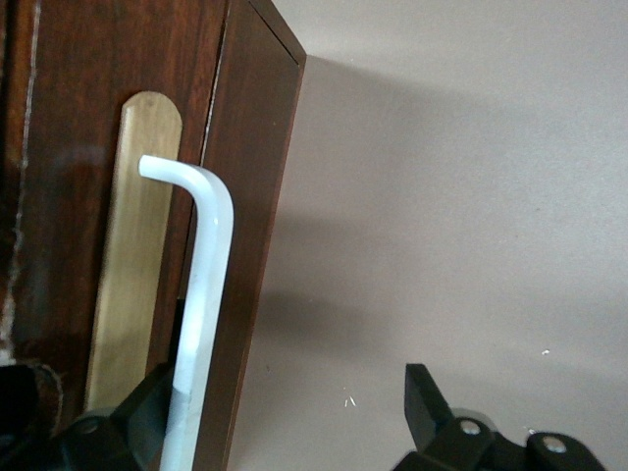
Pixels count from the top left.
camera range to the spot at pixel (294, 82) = 26 cm.
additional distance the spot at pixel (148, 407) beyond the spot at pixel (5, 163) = 3 cm.
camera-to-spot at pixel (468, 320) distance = 25 cm.
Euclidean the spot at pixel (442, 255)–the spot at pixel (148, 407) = 20 cm.
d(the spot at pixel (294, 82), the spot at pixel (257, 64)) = 6 cm.
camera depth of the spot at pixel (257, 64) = 20 cm.
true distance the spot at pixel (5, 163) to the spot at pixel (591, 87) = 28 cm.
